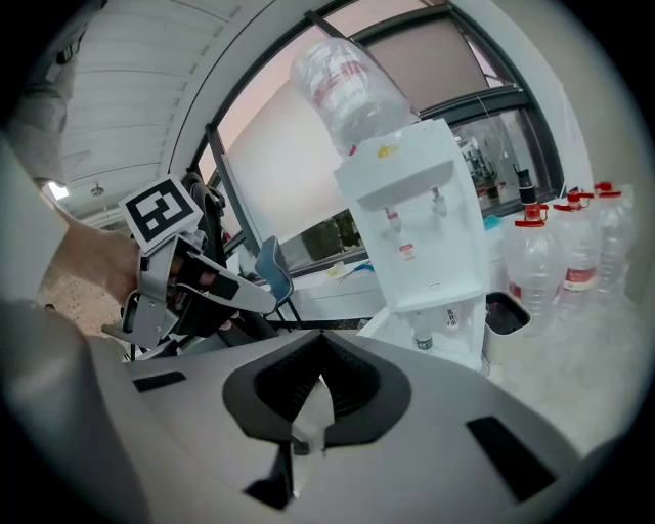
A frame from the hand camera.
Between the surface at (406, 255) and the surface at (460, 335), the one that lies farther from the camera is the surface at (460, 335).
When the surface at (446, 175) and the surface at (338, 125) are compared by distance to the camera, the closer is the surface at (446, 175).
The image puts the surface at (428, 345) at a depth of 48.7 cm.
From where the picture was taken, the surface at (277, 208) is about 139.3 cm away.
